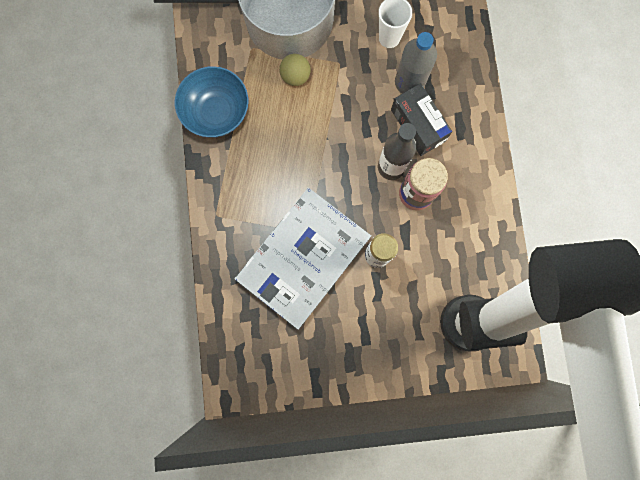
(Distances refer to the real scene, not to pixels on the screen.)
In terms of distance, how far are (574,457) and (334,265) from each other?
1114 millimetres

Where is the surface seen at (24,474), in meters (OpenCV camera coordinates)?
(-0.895, 0.710, 1.743)

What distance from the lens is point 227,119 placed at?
1244mm

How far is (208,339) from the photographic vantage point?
46.56 inches

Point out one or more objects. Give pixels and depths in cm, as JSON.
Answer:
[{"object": "book", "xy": [303, 258], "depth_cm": 118.2}, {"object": "box", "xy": [422, 118], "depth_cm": 117.7}]

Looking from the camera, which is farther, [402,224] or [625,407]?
[402,224]

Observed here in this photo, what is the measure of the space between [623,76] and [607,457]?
1662 millimetres

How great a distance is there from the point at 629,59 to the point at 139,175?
1.671 meters

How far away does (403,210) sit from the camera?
1.220 meters

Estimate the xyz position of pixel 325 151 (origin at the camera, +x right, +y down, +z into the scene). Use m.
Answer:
(0.012, -0.190, 1.238)

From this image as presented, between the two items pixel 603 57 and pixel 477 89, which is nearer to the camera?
pixel 477 89

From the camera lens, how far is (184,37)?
4.187 feet

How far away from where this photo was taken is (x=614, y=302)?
61.1 centimetres

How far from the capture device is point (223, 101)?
1250 millimetres

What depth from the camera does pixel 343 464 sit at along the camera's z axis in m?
1.744

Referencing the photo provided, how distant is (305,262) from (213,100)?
1.343 feet

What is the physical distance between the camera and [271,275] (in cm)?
117.7

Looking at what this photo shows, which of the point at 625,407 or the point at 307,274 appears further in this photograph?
the point at 307,274
